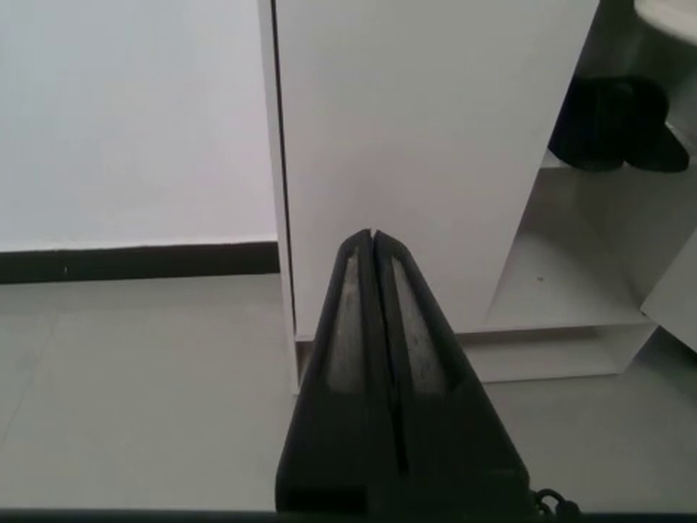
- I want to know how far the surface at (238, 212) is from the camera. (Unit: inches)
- Roughly 30 in from the viewpoint.
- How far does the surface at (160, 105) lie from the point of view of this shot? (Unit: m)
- Its depth is about 0.64 m.
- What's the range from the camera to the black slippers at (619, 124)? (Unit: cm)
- Roughly 57 cm from the viewpoint.
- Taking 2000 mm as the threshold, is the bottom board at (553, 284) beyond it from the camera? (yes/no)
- No.
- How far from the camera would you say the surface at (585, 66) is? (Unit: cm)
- It's roughly 66 cm from the lens.
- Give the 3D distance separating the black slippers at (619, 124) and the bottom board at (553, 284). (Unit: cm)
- Roughly 23 cm in a straight line.
